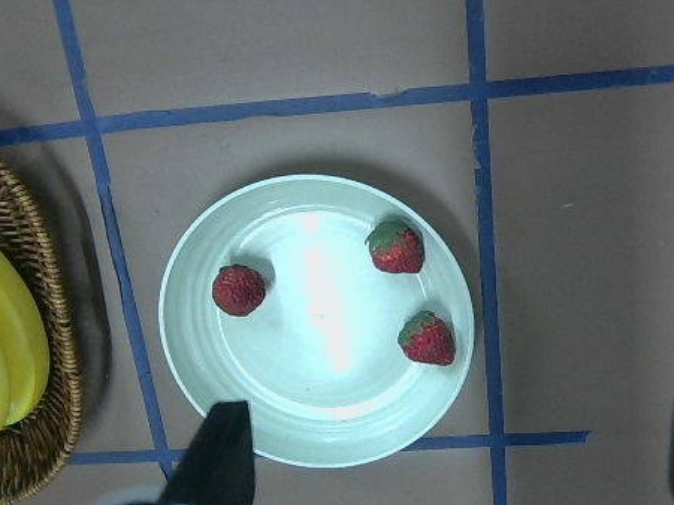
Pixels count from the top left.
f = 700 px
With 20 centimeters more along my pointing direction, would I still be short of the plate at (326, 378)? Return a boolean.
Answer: true
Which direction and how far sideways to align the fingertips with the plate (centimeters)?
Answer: left 7.3
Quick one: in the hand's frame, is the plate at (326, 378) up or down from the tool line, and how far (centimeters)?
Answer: down 10.8
